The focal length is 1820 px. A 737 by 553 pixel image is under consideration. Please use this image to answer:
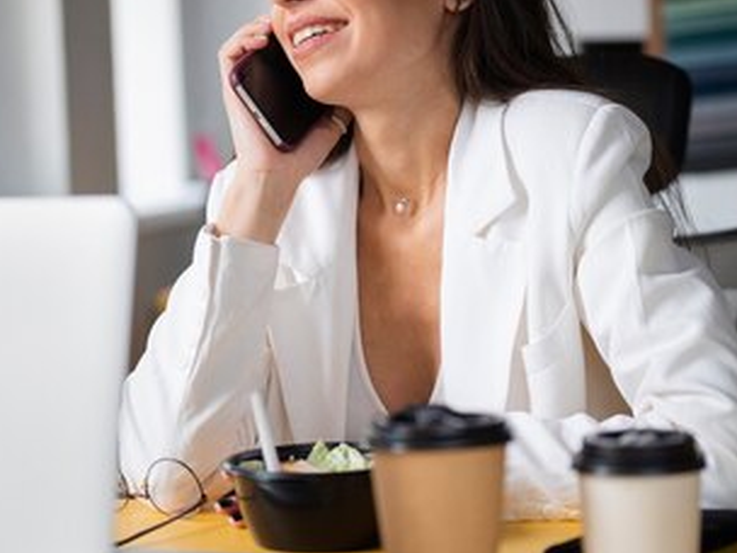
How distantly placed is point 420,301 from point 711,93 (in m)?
2.45

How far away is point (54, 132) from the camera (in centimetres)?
387

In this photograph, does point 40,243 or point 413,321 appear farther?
point 413,321

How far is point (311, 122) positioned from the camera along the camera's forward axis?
78.9 inches

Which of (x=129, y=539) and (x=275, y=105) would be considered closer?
(x=129, y=539)

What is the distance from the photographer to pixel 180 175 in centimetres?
541

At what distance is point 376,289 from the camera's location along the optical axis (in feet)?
6.62

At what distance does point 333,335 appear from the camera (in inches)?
74.8

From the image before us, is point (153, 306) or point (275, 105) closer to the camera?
point (275, 105)

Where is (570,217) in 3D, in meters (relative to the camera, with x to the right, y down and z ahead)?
(0.20, -0.06, 1.80)

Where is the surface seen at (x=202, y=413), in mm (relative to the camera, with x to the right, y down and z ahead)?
(-155, 128, 1712)

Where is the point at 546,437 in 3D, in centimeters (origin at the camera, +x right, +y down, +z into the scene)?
(14, 13, 145)

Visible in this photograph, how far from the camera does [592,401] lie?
1.87m

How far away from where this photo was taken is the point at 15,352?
38.6 inches

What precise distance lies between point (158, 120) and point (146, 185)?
20 centimetres

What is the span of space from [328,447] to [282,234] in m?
0.55

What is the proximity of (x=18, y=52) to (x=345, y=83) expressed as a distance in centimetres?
208

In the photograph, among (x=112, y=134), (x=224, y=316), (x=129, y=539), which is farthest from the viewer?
(x=112, y=134)

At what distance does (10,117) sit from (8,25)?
193 mm

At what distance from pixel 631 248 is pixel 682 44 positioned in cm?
272

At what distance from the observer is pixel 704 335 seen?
1.57 meters

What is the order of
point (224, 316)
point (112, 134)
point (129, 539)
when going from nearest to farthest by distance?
point (129, 539)
point (224, 316)
point (112, 134)

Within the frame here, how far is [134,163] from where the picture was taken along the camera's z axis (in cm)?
539
